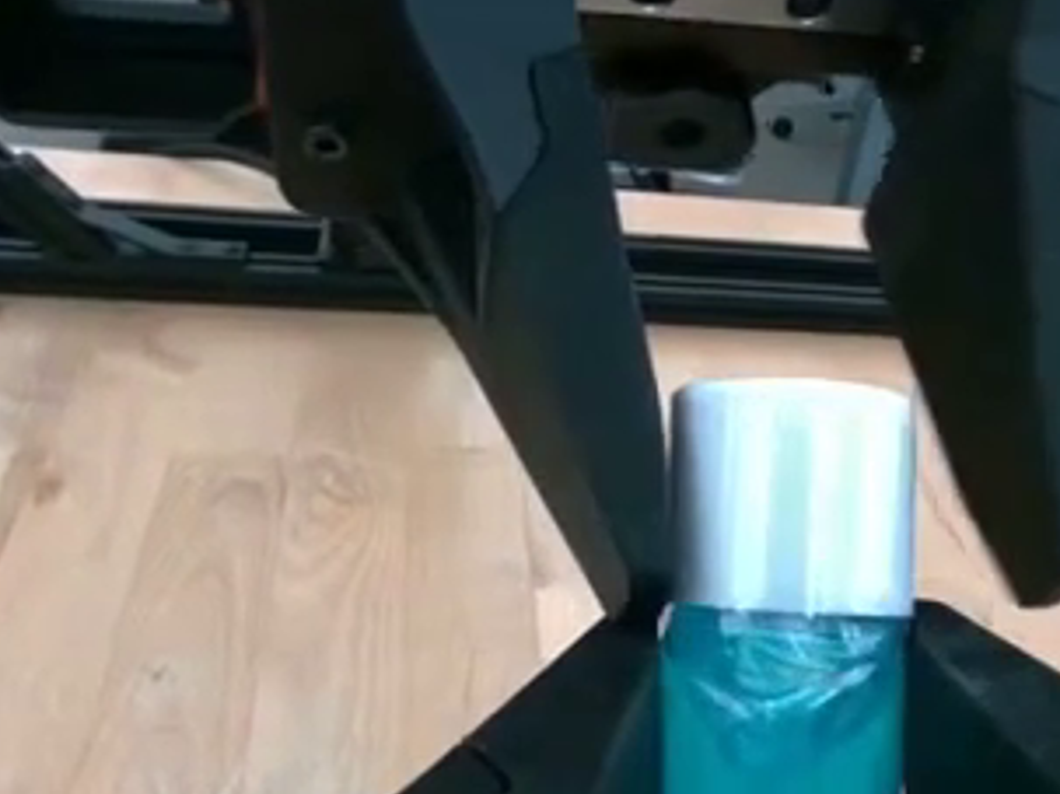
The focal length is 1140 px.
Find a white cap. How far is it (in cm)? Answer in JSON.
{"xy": [788, 501], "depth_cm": 9.5}
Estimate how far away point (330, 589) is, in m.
0.405
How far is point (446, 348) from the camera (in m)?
0.556
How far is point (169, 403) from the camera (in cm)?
48.6
